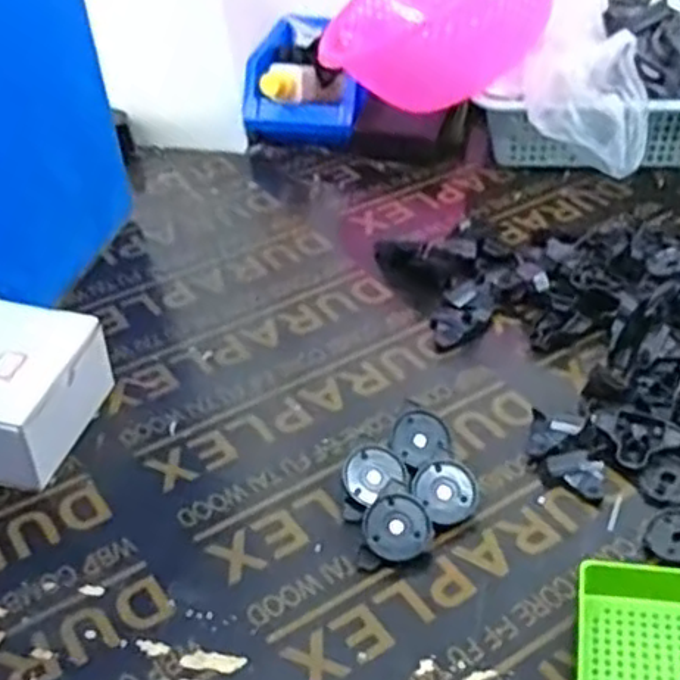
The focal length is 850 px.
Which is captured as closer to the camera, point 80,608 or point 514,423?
point 80,608

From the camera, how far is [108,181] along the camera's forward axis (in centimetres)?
83.9

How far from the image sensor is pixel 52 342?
63.6 centimetres

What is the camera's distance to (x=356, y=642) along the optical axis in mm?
485

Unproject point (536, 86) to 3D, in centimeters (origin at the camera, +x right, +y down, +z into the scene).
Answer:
(19.0, -23.5, 84.7)

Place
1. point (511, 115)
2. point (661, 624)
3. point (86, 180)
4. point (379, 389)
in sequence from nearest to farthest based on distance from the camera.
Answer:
1. point (661, 624)
2. point (379, 389)
3. point (86, 180)
4. point (511, 115)

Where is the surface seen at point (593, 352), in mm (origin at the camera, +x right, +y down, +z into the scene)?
(207, 11, 683)

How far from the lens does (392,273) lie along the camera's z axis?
0.783 meters

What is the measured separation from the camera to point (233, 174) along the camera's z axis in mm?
967

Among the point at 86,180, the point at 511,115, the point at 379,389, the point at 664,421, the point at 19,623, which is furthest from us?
the point at 511,115

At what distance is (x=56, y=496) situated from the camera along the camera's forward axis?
1.991ft

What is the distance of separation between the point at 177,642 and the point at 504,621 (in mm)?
196

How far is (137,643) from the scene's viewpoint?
0.501 m

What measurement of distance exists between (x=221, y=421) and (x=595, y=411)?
27.7cm

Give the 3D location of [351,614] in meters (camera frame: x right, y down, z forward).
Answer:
(0.006, 0.167, 0.502)

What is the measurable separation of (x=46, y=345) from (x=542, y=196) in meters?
0.502

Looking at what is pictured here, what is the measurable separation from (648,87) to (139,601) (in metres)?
0.669

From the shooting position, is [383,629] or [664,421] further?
[664,421]

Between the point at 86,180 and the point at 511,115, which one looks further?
the point at 511,115

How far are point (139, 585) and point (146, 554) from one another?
0.081 feet

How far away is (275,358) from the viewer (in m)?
0.709

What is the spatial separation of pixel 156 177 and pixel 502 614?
0.655m

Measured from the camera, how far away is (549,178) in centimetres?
91.2
